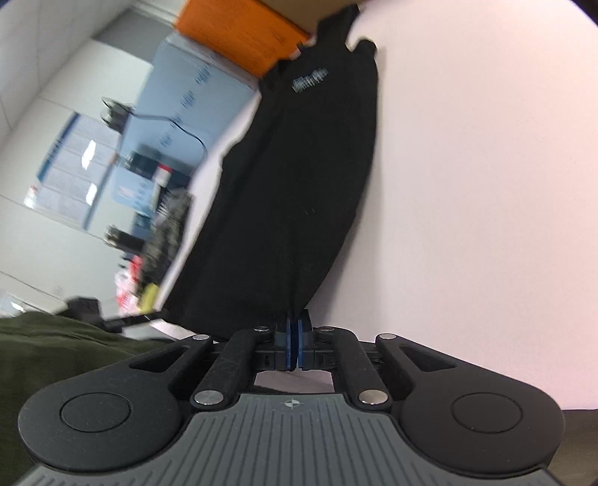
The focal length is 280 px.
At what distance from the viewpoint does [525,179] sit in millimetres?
118

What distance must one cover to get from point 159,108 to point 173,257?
1.380 feet

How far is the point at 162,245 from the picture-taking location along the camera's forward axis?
72.5 cm

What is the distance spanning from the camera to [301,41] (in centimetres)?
48.2

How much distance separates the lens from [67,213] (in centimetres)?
198.4

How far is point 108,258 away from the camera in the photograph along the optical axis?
2.19 metres

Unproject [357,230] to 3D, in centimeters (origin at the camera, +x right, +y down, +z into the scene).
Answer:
(5.3, -1.5, 21.9)

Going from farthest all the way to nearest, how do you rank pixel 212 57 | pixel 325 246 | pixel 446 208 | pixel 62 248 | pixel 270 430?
1. pixel 62 248
2. pixel 212 57
3. pixel 325 246
4. pixel 446 208
5. pixel 270 430

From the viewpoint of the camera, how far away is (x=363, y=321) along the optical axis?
18.5 centimetres

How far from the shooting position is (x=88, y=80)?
2.14 m

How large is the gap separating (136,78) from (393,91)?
3.55 metres

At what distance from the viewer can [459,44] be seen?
0.18 meters

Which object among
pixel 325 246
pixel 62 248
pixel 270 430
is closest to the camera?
pixel 270 430

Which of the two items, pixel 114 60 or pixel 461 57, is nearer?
pixel 461 57

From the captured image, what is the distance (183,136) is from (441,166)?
761 mm

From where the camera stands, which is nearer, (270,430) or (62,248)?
(270,430)

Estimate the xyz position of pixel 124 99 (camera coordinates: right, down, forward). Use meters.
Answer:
(-1.894, -1.699, 2.427)

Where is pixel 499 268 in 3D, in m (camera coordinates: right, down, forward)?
(0.113, 0.011, 0.121)

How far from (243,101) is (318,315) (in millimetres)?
622

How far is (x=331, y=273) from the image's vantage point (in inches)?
8.85

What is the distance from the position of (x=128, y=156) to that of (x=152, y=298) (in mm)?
508

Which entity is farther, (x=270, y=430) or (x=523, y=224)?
(x=523, y=224)

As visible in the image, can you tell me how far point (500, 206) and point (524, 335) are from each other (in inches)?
2.94
